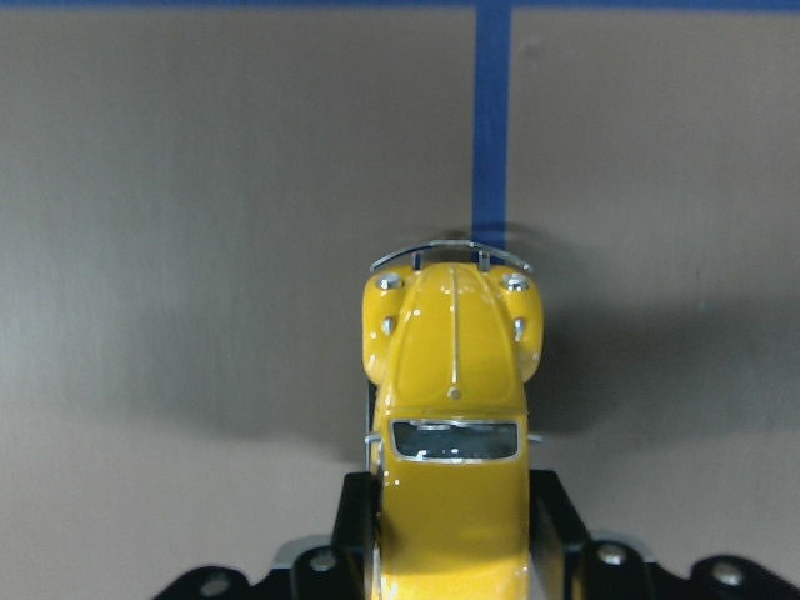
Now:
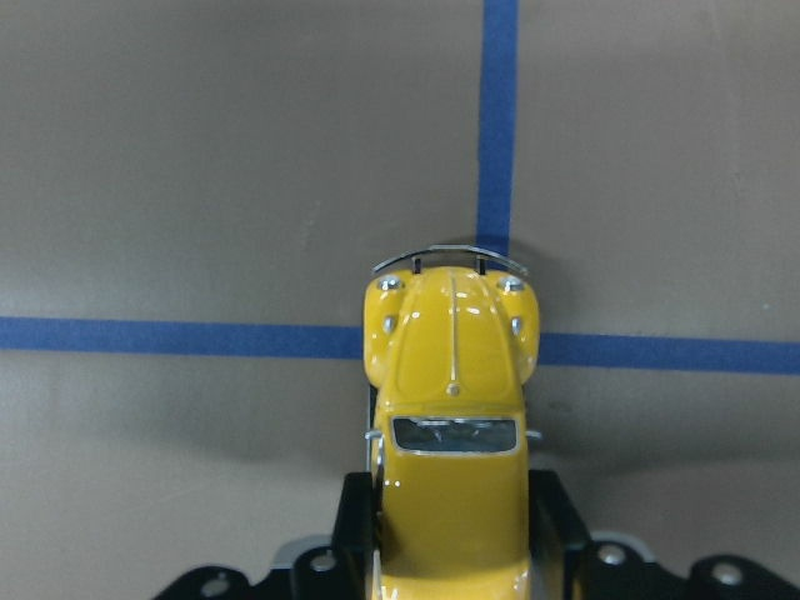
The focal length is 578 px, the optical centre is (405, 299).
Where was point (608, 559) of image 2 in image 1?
on the gripper
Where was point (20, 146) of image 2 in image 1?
out of view
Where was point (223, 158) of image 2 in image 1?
out of view
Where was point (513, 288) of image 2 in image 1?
moved
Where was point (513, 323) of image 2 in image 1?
moved
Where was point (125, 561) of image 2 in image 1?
[127, 282]
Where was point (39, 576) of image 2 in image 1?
[40, 301]
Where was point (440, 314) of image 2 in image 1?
moved
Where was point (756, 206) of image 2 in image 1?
out of view
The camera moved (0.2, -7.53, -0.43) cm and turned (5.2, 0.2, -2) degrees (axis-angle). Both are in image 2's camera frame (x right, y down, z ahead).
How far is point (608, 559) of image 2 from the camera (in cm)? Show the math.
In image 1: it moves with the camera, so can't triangulate
Depth by eye ≈ 11.1 cm
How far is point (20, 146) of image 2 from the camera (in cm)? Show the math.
In image 1: out of view, so can't triangulate
Depth by eye ≈ 17.5 cm
